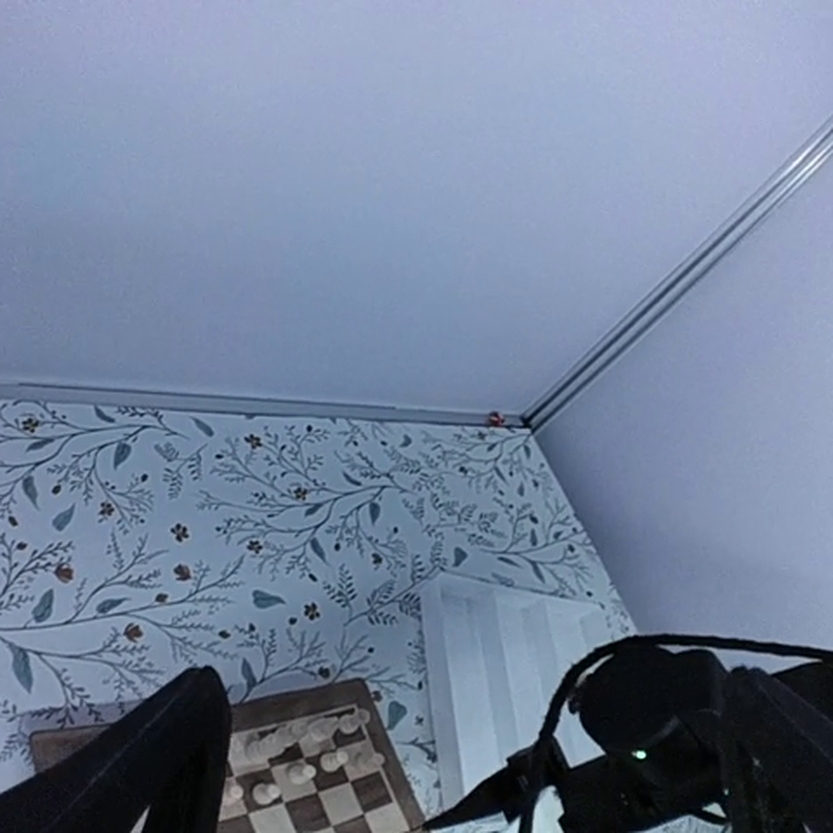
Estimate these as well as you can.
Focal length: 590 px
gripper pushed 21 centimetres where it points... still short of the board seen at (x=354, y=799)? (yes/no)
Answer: no
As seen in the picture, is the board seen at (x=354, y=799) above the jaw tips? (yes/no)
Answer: No.
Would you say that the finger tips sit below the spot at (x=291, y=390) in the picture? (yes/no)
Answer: Yes.
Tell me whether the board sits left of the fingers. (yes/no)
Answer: yes
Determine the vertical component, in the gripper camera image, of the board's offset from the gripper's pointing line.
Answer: Jog 36.4 centimetres down.
